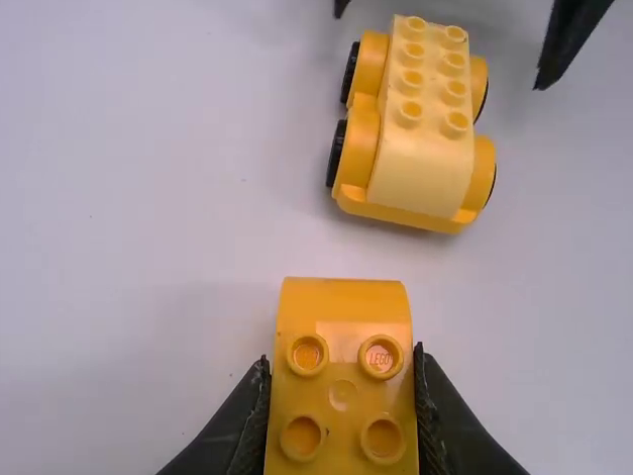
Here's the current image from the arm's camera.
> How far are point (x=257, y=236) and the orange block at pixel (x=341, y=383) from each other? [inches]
3.0
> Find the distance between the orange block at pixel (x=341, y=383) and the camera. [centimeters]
8.6
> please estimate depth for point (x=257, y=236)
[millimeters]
149
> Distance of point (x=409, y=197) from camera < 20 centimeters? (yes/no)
yes
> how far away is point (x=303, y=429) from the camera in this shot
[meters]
0.083
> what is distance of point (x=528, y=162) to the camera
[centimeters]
18.8
